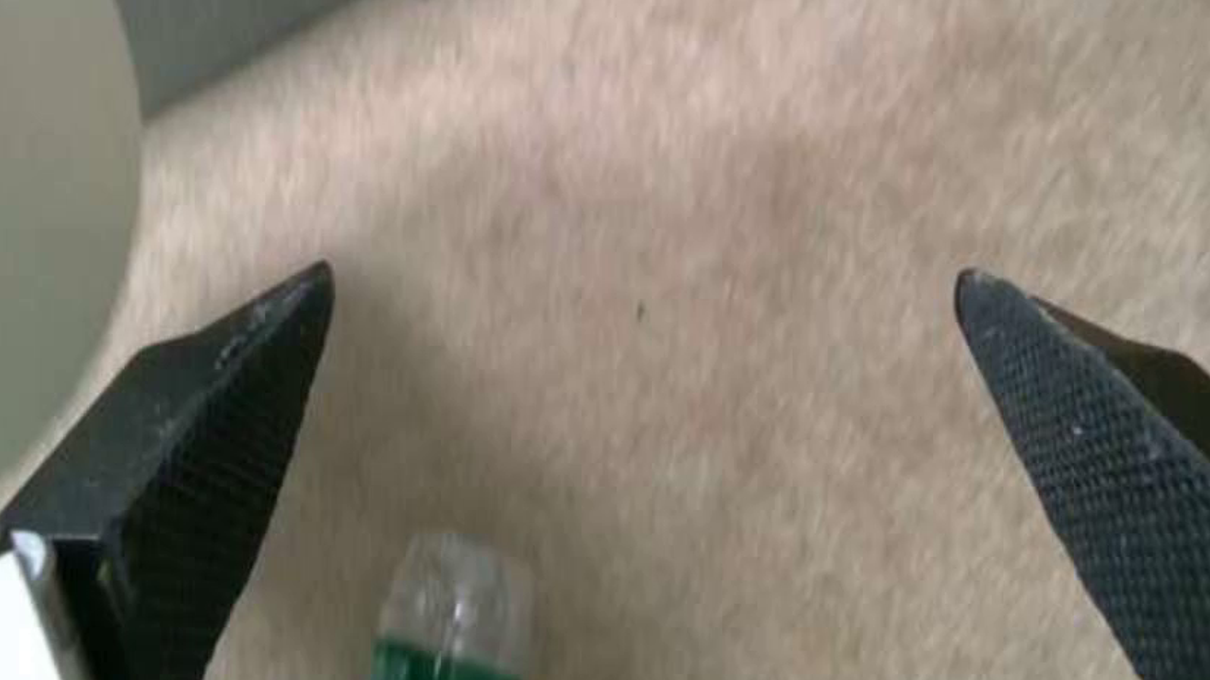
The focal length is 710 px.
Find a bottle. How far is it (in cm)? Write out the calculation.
Pixel: (448, 651)
Edge pixels: (377, 634), (527, 649)
Span in the image = sqrt((527 - 377)**2 + (649 - 634)**2) = 151 px
Physical span ~ 5.3 cm
Distance = focal length * physical span / span in the image = 710 * 5.3 / 151 = 24.9 cm
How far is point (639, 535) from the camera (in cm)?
30.1
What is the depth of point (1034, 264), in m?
0.323
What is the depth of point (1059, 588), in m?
0.266
